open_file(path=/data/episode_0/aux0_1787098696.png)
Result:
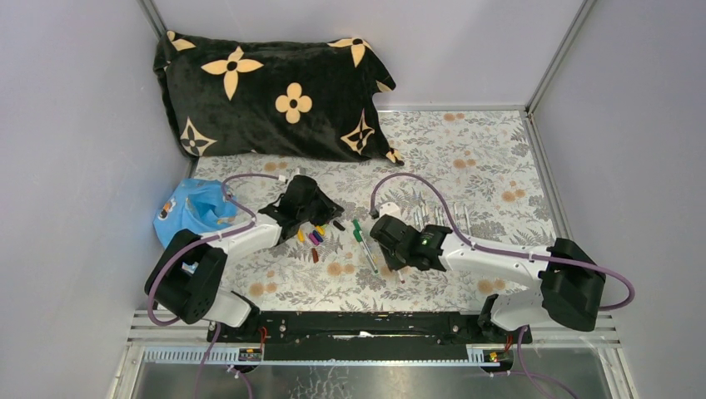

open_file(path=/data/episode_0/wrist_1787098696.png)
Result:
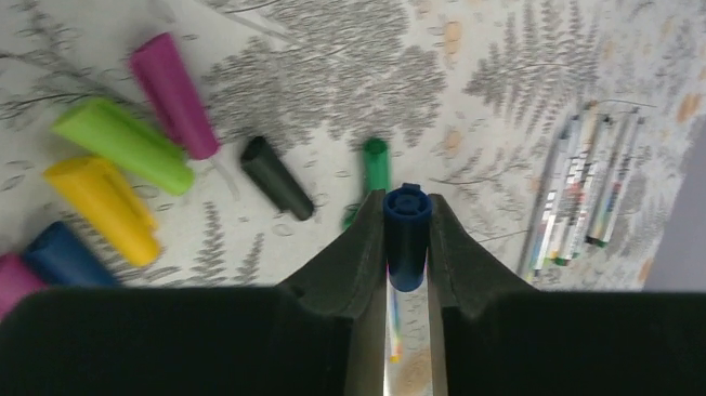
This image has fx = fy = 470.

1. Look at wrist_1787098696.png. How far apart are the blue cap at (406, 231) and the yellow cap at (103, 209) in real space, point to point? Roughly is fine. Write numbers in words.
nine centimetres
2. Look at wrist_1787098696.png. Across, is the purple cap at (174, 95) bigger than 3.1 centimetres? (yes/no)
no
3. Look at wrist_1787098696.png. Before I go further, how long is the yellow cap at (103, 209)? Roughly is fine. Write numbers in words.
four centimetres
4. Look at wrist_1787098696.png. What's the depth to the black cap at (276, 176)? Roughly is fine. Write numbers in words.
seventeen centimetres
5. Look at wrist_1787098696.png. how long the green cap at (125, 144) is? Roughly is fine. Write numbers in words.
four centimetres
